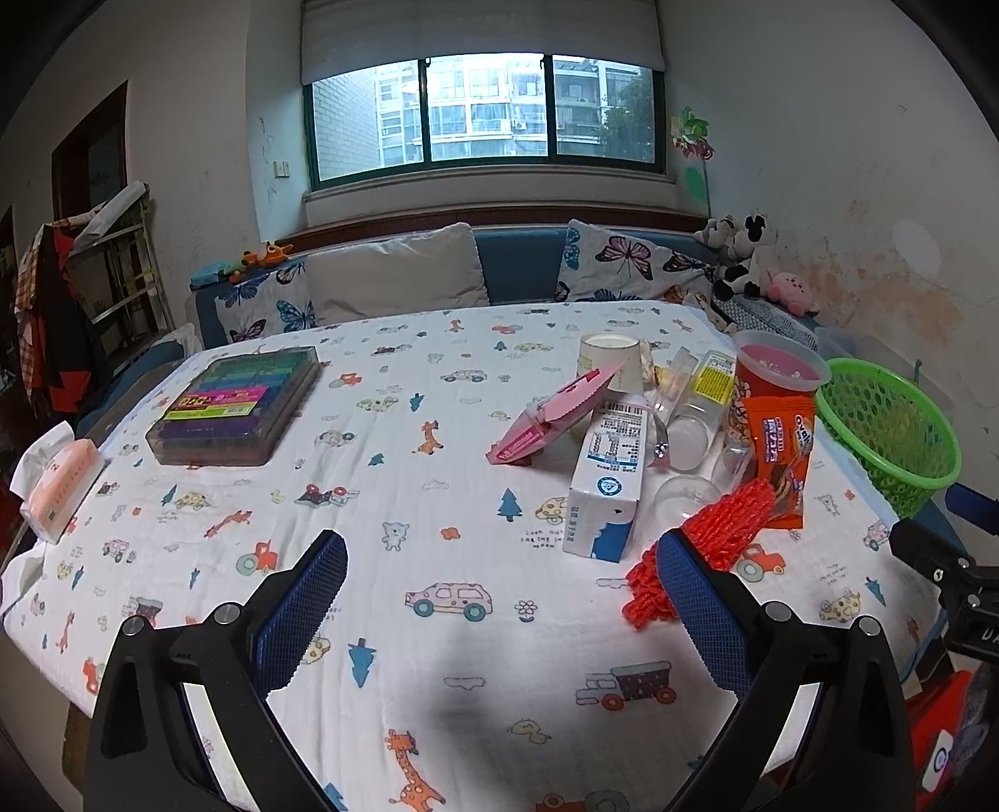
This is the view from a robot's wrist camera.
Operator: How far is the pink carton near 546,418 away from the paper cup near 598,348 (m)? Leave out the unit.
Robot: 0.106
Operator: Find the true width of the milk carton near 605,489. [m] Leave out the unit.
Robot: 0.040
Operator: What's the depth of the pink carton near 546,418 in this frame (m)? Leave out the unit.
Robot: 0.229
